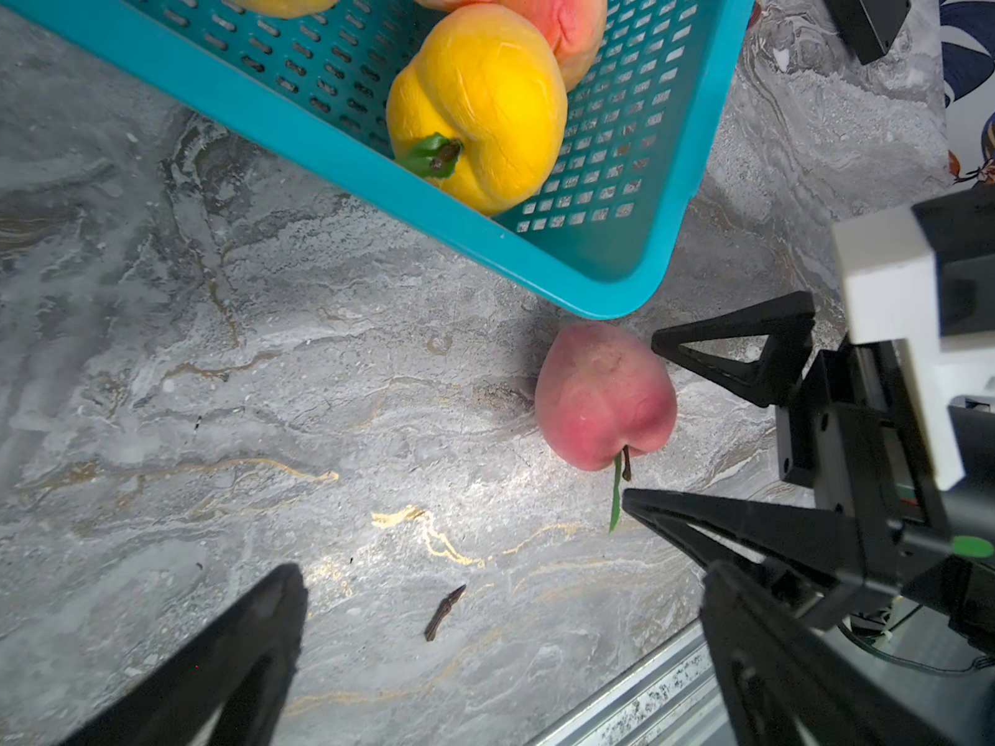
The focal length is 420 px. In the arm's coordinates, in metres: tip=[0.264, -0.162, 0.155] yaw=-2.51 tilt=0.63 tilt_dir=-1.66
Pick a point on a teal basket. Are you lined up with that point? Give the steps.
Teal basket: at (290, 81)
Spot straight below the gripper: (392, 450)
Offset right in the image ≈ -0.046 m
Offset up in the image ≈ 0.171 m
Image right, in the arm's axes = (cos(yaw), sin(yaw)) = (cos(-2.51), sin(-2.51)) = (-0.807, -0.590)
Image up, in the arm's axes = (-sin(yaw), cos(yaw)) = (0.590, -0.807)
Move = offset right * image right + offset up * image up = -0.046 * (-0.807, -0.590) + 0.171 * (0.590, -0.807) = (0.138, -0.111) m
Goal = tip + move = (0.264, -0.162) + (0.138, -0.111) = (0.402, -0.273) m
Length of the move = sqrt(0.138^2 + (-0.111)^2) = 0.177 m
Lined up (within 0.02 m)? 0.177 >= 0.02, so no
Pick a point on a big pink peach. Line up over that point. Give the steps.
Big pink peach: at (606, 405)
Spot straight below the gripper: (392, 450)
Offset right in the image ≈ 0.094 m
Offset up in the image ≈ 0.025 m
Image right, in the arm's axes = (cos(yaw), sin(yaw)) = (cos(-2.51), sin(-2.51)) = (-0.807, -0.590)
Image up, in the arm's axes = (-sin(yaw), cos(yaw)) = (0.590, -0.807)
Move = offset right * image right + offset up * image up = 0.094 * (-0.807, -0.590) + 0.025 * (0.590, -0.807) = (-0.061, -0.076) m
Goal = tip + move = (0.264, -0.162) + (-0.061, -0.076) = (0.203, -0.238) m
Length of the move = sqrt((-0.061)^2 + (-0.076)^2) = 0.097 m
Already lined up (within 0.02 m)? 0.097 >= 0.02, so no
